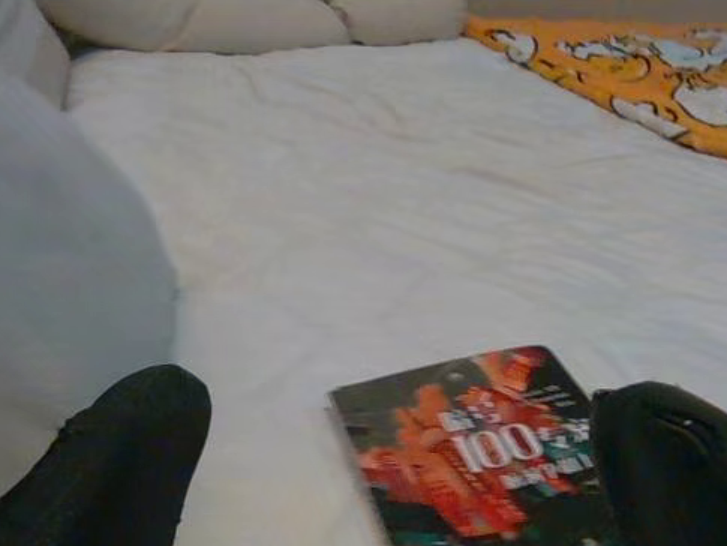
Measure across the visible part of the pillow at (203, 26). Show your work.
True size ≈ 68.6 cm
Edge pixels: (62, 26), (460, 26)
Size in pixels = 460 − 62 = 398 px
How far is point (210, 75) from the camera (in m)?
0.91
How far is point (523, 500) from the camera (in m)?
0.32
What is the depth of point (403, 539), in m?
0.30
